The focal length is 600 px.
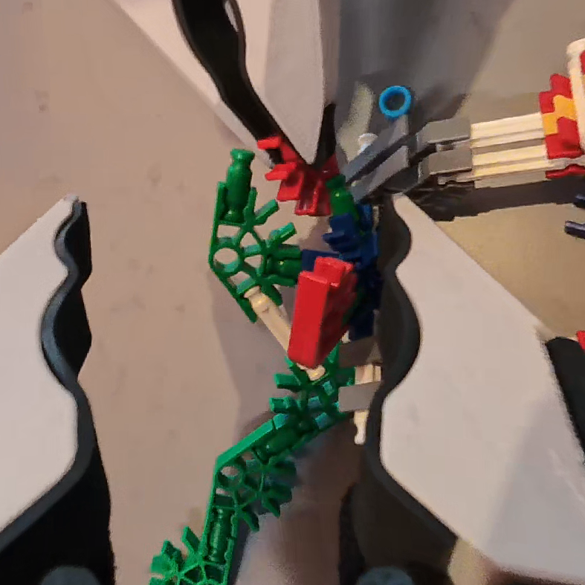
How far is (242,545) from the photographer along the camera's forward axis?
0.19 metres

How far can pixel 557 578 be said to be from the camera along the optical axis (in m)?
0.07

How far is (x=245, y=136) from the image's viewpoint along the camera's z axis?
5.56 inches

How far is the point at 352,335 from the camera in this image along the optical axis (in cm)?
16.4

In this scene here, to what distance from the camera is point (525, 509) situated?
2.78 inches

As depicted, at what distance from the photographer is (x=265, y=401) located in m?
0.19
